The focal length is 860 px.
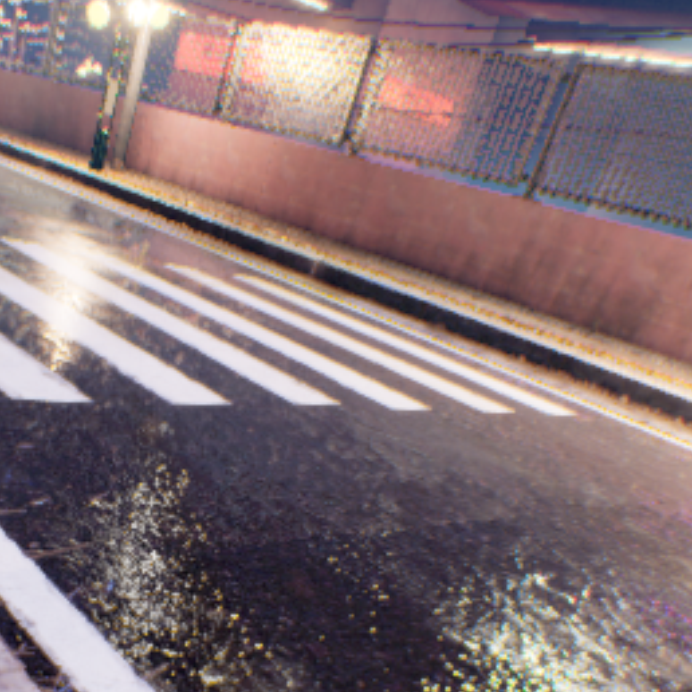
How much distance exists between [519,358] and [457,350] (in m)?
0.51

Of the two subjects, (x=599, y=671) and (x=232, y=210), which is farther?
(x=232, y=210)

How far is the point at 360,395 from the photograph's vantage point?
4.65 m

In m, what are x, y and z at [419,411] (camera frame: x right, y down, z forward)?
(0.36, 0.37, 4.71)

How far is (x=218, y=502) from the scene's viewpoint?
2.57 m

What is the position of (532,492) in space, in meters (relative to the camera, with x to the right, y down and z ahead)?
(0.76, 0.64, 3.84)

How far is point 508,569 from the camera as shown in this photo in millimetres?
2828

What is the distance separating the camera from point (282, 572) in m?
2.25

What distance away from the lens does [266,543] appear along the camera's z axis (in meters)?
2.40

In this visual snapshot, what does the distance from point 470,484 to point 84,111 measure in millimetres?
13428

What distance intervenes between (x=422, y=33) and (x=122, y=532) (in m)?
37.8

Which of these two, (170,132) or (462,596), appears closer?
(462,596)

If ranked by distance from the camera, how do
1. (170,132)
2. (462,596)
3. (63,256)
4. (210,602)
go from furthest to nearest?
(170,132)
(63,256)
(462,596)
(210,602)

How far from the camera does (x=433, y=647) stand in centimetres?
211

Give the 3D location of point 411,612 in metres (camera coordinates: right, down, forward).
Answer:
(0.17, 0.71, 2.27)

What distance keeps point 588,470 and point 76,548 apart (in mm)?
3163

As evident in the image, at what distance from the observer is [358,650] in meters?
1.97

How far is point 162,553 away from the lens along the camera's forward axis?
211 cm

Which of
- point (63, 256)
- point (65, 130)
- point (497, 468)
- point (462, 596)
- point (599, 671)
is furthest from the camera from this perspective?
point (65, 130)

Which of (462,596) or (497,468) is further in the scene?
(497,468)

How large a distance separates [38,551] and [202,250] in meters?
7.21

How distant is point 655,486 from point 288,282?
4.46 meters

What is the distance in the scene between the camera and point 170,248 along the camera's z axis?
330 inches
